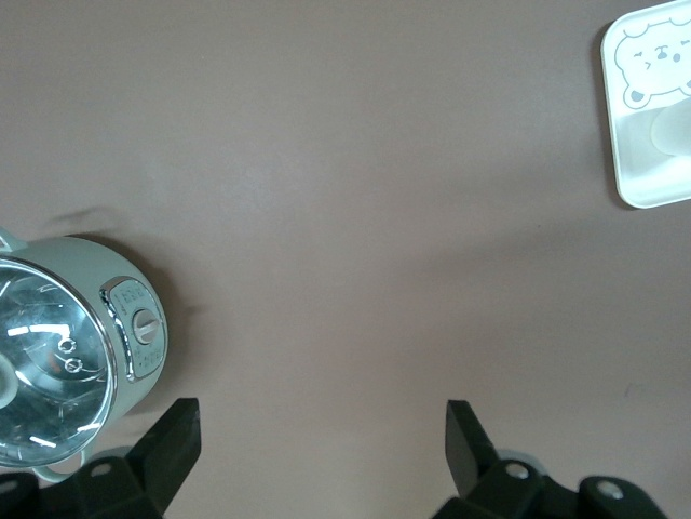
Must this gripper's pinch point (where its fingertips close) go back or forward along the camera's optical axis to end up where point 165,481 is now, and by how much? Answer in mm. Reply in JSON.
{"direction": "back", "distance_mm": 39}

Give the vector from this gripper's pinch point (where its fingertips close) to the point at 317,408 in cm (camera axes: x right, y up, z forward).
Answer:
(-3.3, -13.9, 42.1)

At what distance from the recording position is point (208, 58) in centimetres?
50.6

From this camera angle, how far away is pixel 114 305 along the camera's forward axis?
45.5cm

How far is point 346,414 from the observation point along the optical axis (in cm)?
58.5

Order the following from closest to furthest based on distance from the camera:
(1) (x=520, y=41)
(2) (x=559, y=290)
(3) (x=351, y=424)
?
(1) (x=520, y=41), (2) (x=559, y=290), (3) (x=351, y=424)

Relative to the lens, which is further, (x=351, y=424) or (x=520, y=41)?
(x=351, y=424)

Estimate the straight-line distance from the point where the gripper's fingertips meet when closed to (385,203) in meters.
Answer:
0.394

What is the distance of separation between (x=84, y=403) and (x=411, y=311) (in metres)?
0.417

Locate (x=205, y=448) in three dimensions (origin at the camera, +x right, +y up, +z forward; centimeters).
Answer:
(-20.9, -26.8, 60.6)

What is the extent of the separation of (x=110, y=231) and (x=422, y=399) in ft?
1.565

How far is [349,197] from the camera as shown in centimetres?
52.9

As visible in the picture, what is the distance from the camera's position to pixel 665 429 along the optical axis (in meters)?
0.567

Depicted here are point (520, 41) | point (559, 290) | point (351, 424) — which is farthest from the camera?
point (351, 424)

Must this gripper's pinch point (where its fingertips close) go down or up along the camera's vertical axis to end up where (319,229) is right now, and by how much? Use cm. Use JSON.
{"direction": "up", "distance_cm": 10.6}

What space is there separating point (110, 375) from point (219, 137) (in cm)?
30.3

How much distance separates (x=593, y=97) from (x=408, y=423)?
18.76 inches

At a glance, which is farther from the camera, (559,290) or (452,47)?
(559,290)

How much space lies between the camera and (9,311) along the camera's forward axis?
49.0cm

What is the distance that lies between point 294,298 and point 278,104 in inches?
9.71

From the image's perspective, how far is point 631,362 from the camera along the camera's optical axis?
0.552 m

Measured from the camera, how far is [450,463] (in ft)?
0.481

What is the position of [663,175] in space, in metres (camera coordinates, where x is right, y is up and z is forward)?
(0.381, 0.107, 0.502)

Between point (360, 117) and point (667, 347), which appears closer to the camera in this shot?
point (360, 117)

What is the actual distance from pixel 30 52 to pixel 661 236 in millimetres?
816

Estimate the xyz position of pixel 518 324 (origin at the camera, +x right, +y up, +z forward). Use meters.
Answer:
(0.224, -0.080, 0.549)

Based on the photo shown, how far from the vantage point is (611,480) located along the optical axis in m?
0.101
